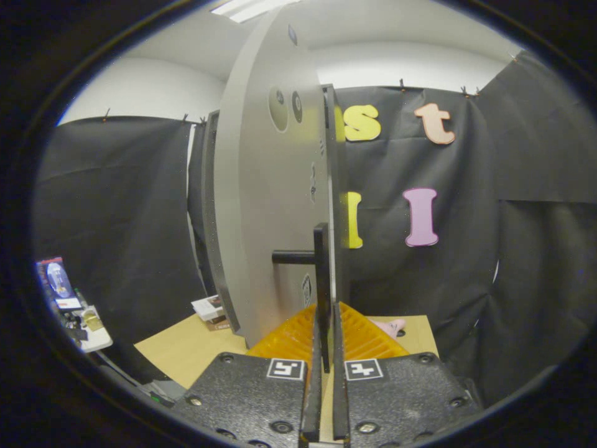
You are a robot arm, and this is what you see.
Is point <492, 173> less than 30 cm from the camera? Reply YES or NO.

YES.

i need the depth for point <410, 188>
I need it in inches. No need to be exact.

Maybe 7 in.

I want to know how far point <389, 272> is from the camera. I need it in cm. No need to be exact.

I'd say 21 cm.

